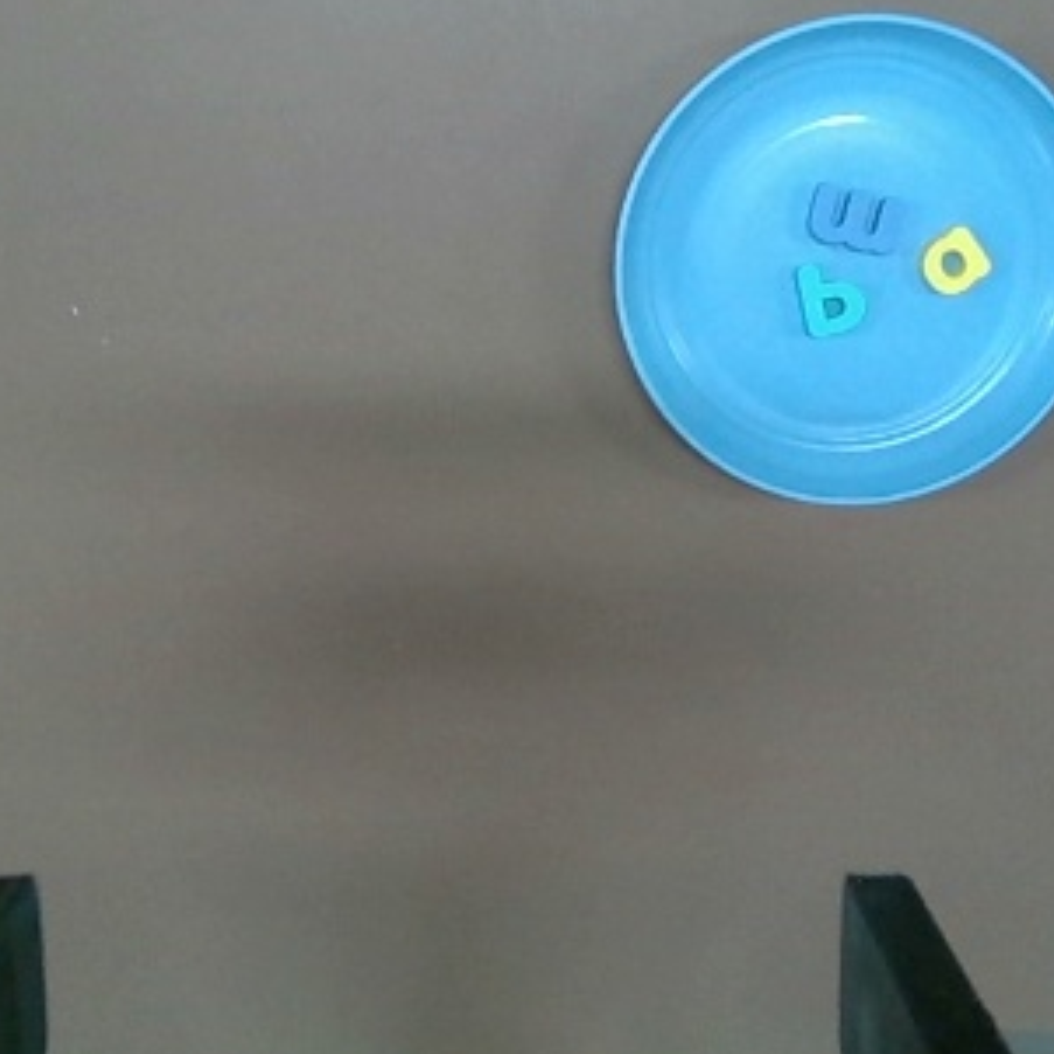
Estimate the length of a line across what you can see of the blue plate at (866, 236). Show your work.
Actual size ≈ 19.6 cm
Edges: (863, 15), (863, 502)
Size in the image = 502 - 15 = 487 px
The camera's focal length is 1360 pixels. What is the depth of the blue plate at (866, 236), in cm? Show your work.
Distance from the camera = focal length × actual size / size in the image = 1360 × 19.6 / 487 = 54.7 cm
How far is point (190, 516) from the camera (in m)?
0.595
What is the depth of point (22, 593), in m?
0.604
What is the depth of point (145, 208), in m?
0.566
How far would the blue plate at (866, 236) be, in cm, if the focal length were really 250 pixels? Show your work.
Distance from the camera = focal length × actual size / size in the image = 250 × 19.6 / 487 = 10.1 cm
